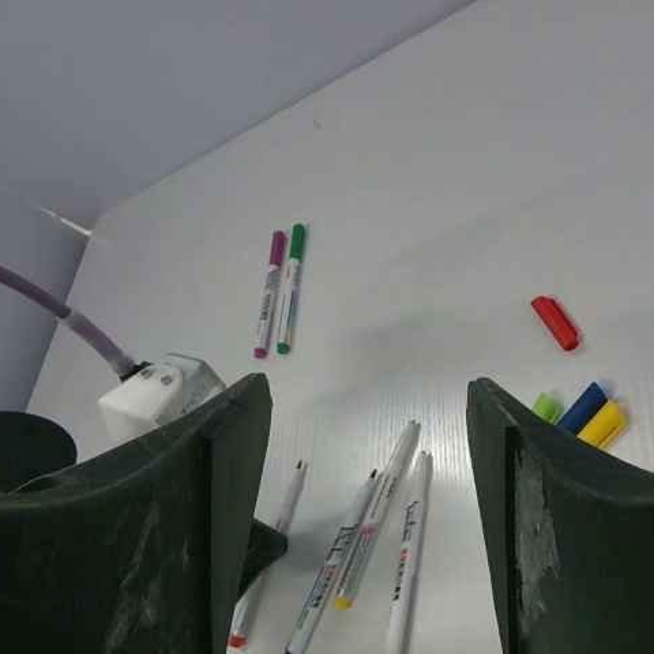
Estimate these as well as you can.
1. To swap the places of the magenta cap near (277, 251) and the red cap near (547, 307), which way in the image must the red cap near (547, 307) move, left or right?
left
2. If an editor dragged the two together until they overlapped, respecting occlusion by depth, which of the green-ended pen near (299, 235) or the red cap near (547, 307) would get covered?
the green-ended pen
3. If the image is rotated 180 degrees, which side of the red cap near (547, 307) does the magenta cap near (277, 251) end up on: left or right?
right
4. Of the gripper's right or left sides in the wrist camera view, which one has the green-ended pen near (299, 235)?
left
